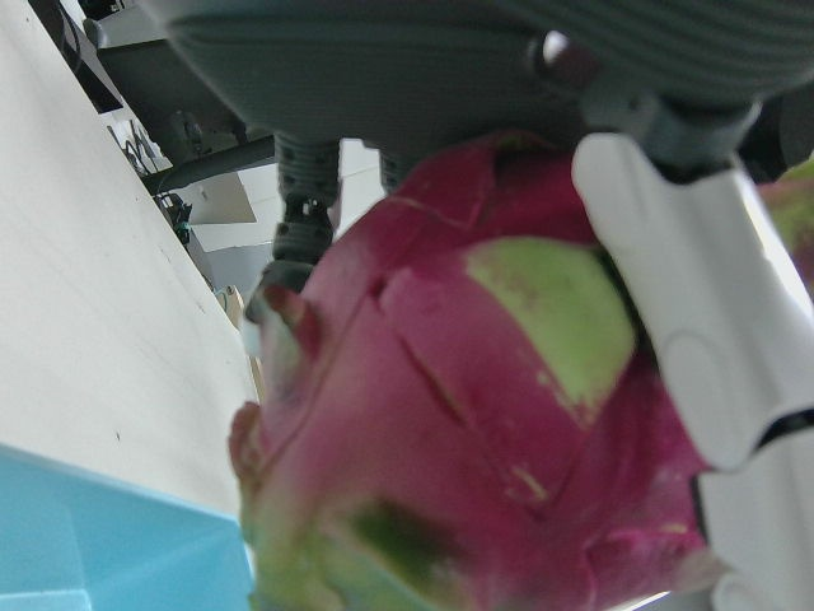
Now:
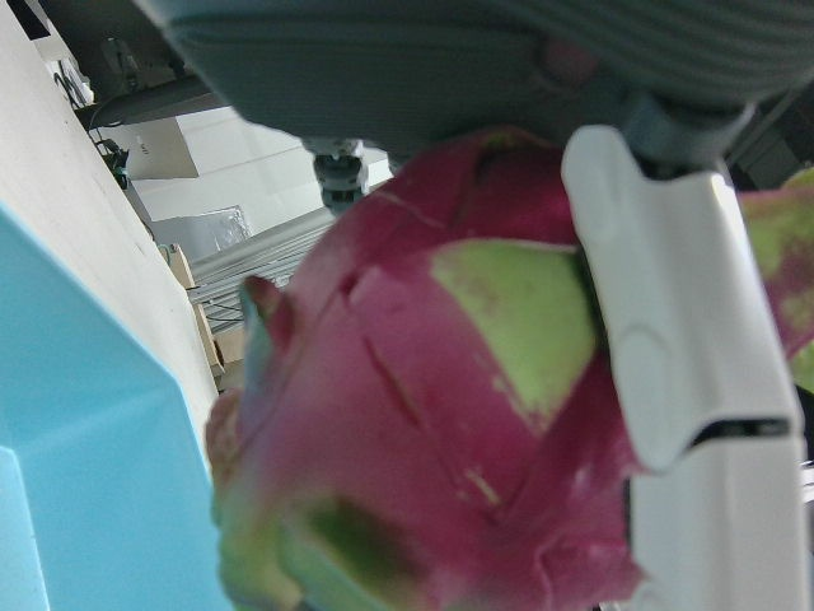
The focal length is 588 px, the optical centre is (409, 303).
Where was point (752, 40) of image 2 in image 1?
on the gripper
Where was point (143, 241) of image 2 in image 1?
[203, 297]
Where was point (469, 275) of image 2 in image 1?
moved
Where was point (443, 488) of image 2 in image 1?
moved
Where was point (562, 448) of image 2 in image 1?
moved
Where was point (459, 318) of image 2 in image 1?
moved
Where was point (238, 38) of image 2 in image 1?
on the gripper
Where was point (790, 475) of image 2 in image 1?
out of view
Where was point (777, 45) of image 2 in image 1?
on the gripper
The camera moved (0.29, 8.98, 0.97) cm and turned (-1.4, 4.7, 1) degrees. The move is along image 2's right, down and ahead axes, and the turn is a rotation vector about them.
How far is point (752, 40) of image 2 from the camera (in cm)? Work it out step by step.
In image 1: it moves with the camera, so can't triangulate
Depth ≈ 6.2 cm
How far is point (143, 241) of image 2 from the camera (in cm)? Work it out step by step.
In image 1: (203, 297)
Lens distortion: small
Corrected for the turn = (203, 297) rotated by (1.4, -4.7, -1) degrees = (147, 286)
Disparity in y = 286 − 241 = 45 px
Pixels from centre = 286 − 303 = -17 px
Depth = (focal length × move down − pixels from centre × move ahead) / disparity = (588 × 8.98 − (-17) × 0.97) / 45 = (5280.24 − (-16.49)) / 45 = 5296.73 / 45 = 117.7 cm
